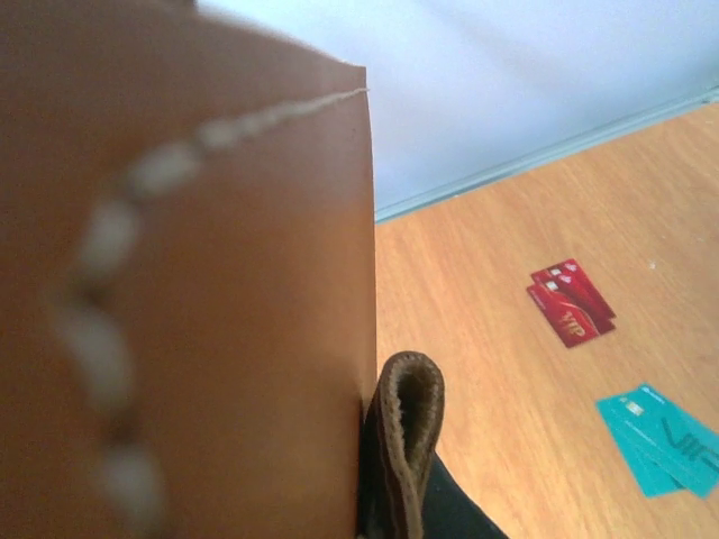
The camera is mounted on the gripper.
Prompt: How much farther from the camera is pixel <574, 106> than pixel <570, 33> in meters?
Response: 0.080 m

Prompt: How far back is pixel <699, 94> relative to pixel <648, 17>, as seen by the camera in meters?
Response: 0.082 m

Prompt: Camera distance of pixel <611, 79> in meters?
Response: 0.595 m

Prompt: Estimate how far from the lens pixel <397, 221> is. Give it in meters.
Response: 0.624 m

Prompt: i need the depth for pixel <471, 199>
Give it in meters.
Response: 0.608 m

